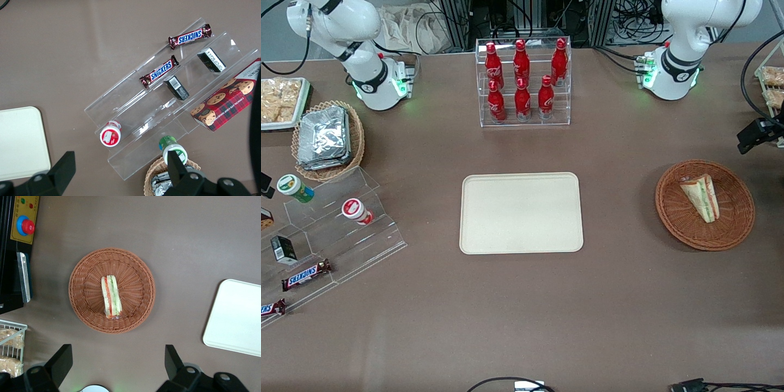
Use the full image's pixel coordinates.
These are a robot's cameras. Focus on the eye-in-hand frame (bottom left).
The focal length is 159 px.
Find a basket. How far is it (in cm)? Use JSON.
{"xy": [81, 291], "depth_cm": 57.8}
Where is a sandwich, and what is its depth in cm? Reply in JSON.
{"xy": [111, 297], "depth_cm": 50.8}
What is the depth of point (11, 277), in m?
0.479
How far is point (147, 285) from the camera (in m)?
0.550
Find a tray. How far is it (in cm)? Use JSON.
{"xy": [228, 331], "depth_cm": 59.4}
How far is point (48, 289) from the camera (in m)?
0.590
